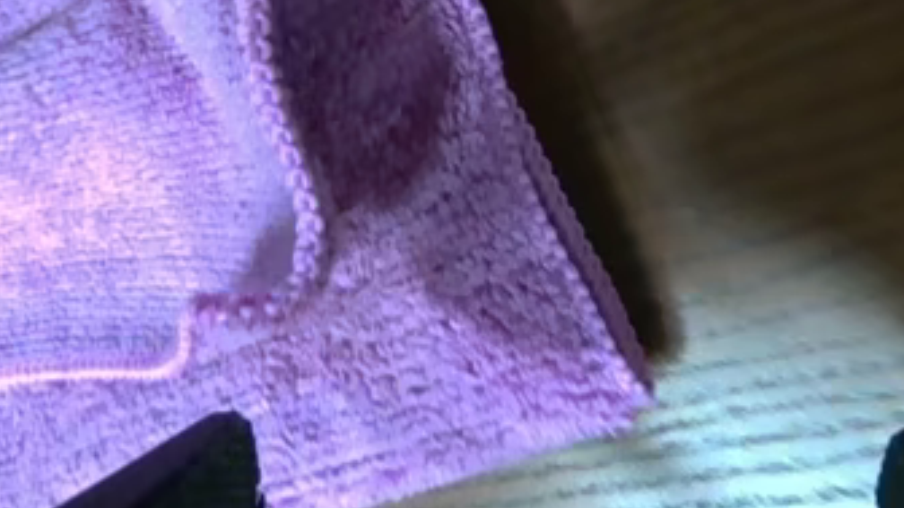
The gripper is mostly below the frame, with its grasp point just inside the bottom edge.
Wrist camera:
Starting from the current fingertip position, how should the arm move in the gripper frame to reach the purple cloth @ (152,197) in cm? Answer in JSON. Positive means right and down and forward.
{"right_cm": -6.9, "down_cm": -0.7, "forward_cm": 5.8}

